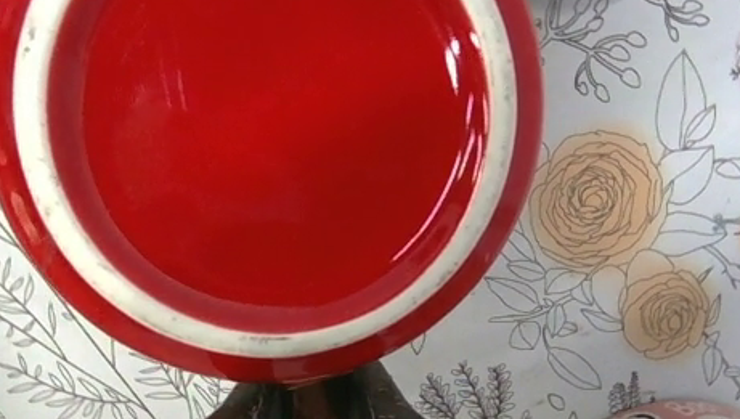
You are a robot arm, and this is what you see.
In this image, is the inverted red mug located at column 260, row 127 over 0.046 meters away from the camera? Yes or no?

Yes.

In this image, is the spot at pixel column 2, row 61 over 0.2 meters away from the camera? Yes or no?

No.

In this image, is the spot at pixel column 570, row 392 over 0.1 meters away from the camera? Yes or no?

Yes.

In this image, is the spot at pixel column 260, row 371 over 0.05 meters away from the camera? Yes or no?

Yes.

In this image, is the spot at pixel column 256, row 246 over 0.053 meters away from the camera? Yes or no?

Yes.

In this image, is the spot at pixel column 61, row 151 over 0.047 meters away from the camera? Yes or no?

Yes.

